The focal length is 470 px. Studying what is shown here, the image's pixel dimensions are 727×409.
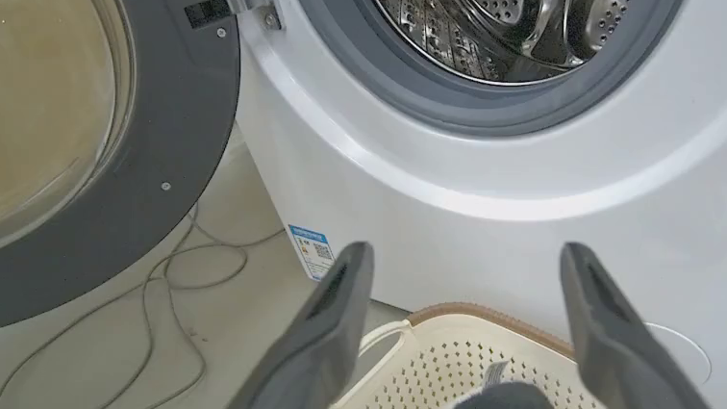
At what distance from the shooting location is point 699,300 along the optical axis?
0.36m

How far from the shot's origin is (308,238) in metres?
0.67

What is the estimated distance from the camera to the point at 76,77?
414 mm

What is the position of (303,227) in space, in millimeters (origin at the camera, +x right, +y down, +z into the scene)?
(-78, 31, 665)

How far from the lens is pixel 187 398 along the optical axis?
2.208 ft

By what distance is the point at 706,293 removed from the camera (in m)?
0.35

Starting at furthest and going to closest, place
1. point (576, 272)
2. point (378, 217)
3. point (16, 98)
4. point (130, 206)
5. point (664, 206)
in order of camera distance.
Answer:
point (378, 217), point (130, 206), point (16, 98), point (664, 206), point (576, 272)

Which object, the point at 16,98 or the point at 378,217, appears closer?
the point at 16,98

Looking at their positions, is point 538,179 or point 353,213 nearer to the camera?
point 538,179

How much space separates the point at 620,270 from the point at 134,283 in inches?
32.88

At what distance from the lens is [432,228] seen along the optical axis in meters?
0.51

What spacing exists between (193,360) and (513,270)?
500 mm

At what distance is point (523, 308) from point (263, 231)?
595 millimetres

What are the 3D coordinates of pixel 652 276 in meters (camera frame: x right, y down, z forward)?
(0.252, 0.062, 0.372)

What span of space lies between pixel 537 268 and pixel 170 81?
375mm

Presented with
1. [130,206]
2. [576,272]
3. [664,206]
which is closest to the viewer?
[576,272]

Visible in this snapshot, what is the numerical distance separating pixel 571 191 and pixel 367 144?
223mm

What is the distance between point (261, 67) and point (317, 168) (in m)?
0.12

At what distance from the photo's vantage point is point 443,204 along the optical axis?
480 millimetres

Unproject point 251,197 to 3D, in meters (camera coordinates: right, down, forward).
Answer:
(-0.233, -0.014, 1.081)

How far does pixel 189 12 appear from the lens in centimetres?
44.5

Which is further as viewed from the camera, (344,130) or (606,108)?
(344,130)

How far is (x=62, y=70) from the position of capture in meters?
0.41
